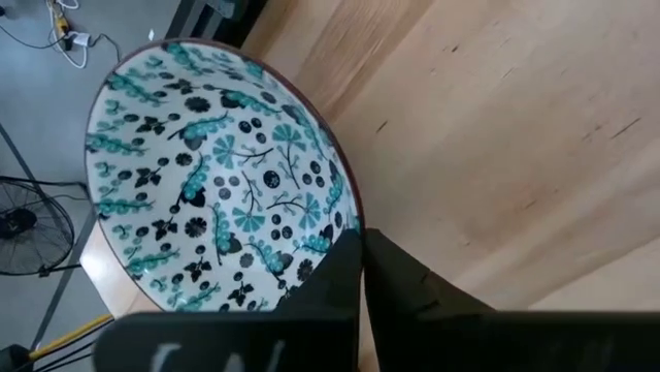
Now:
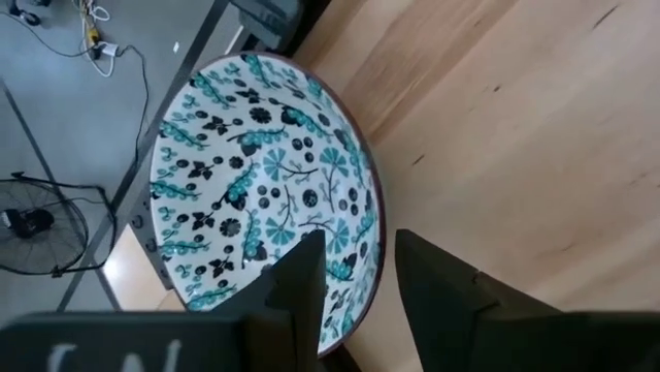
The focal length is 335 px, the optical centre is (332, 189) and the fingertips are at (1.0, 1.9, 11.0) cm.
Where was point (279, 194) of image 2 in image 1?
[239, 182]
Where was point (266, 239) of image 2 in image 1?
[236, 229]
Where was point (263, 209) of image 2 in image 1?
[225, 200]
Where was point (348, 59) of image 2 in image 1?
[308, 26]
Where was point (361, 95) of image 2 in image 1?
[322, 64]
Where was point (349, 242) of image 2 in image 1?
[321, 214]
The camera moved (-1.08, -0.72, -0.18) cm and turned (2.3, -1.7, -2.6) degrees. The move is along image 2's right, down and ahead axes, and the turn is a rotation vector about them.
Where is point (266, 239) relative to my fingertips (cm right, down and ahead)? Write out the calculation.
In image 1: (236, 229)
Lens distortion: small
With the camera's turn undone = (236, 229) rotated by (-2.3, 1.7, 2.6) degrees = (244, 238)
Disparity in x = 244 - 266 = -22 px
Pixels from centre = 244 - 332 = -88 px
Depth = (focal length * move right - pixels from centre * move ahead) / disparity = (335 * (-1.08) - (-88) * (-0.18)) / (-22) = (-361.8 - 15.84) / (-22) = -377.64 / (-22) = 17.2 cm
Right of the camera = (x - centre x) * depth / focal length = (266 - 332) * 17.2 / 335 = -3.4 cm
Down from the camera = (y - centre y) * depth / focal length = (239 - 189) * 17.2 / 335 = 2.6 cm
From the fingertips = (right, down, depth) - fingertips = (-3.4, 2.6, 17.2) - (1.0, 1.9, 11.0) = (-4.4, 0.7, 6.2) cm
Between the fingers? no
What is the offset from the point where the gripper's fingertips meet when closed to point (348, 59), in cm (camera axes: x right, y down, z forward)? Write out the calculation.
In image 1: (308, 26)
Lens distortion: small
With the camera's turn undone = (308, 26) rotated by (-2.3, 1.7, 2.6) degrees = (325, 42)
Disparity in x = 325 - 348 = -23 px
Pixels from centre = 325 - 332 = -7 px
Depth = (focal length * move right - pixels from centre * move ahead) / disparity = (335 * (-1.08) - (-7) * (-0.18)) / (-23) = (-361.8 - 1.26) / (-23) = -363.06 / (-23) = 15.8 cm
Right of the camera = (x - centre x) * depth / focal length = (348 - 332) * 15.8 / 335 = 0.8 cm
Down from the camera = (y - centre y) * depth / focal length = (59 - 189) * 15.8 / 335 = -6.1 cm
From the fingertips = (right, down, depth) - fingertips = (0.8, -6.1, 15.8) - (1.0, 1.9, 11.0) = (-0.2, -8.0, 4.8) cm
Between the fingers? no
